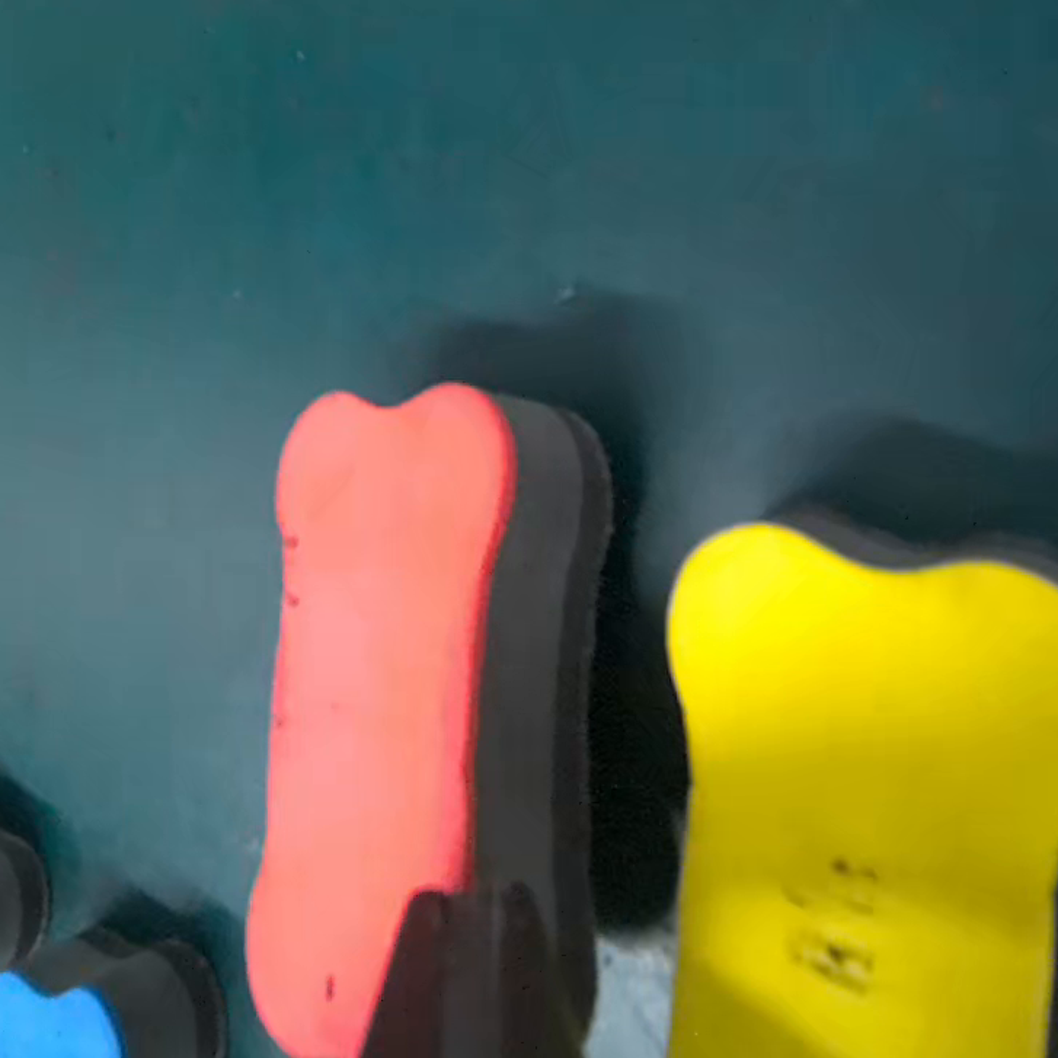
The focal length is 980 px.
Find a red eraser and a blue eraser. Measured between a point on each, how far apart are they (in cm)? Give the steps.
Red eraser: at (441, 499), depth ~ 10.6 cm
Blue eraser: at (92, 1032), depth ~ 14.1 cm
Offset across the image ~ 9.0 cm
Depth offset = 14.1 - 10.6 = 3.5 cm
Total distance = sqrt(offset across the image**2 + depth offset**2) = sqrt(9.0**2 + 3.5**2) = 9.7 cm
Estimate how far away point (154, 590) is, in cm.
16.4
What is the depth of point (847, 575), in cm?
8.6
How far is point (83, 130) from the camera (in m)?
0.175
